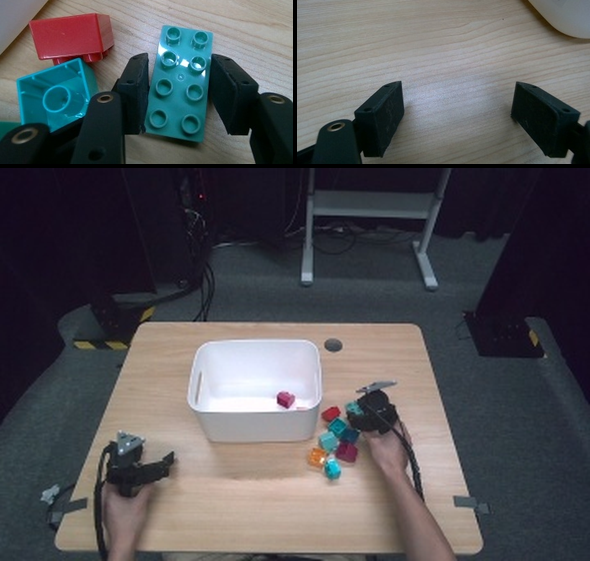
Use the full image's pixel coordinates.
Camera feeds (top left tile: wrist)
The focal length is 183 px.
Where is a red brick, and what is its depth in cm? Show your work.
Location: (70, 38)
Edge pixels: (69, 16), (74, 57)
Size in pixels = √((74 - 69)² + (57 - 16)²) = 41 px
Real size ≈ 2.0 cm
Distance = focal length · real size / size in pixels = 183 · 2.0 / 41 = 8.9 cm
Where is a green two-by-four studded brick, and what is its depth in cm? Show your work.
Location: (180, 84)
Edge pixels: (173, 137), (187, 28)
Size in pixels = √((187 - 173)² + (137 - 28)²) = 110 px
Real size ≈ 5.7 cm
Distance = focal length · real size / size in pixels = 183 · 5.7 / 110 = 9.5 cm
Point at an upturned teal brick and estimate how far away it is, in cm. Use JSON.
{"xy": [55, 97], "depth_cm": 9.0}
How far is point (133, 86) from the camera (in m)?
0.07
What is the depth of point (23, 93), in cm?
8.6
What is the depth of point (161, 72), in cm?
9.4
